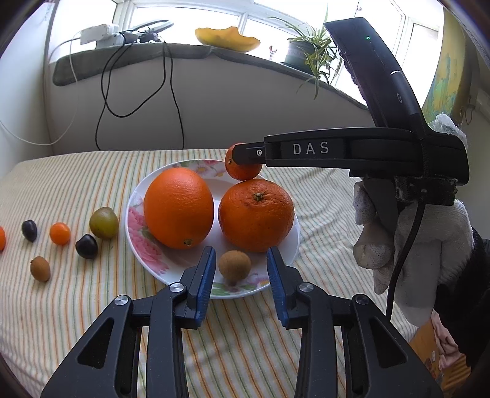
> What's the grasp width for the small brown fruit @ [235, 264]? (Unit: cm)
2.3 cm
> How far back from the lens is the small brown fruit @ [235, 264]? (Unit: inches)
4.6 in
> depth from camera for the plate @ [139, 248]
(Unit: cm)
13.3 cm
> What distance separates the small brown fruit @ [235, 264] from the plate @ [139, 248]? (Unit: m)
0.079 m
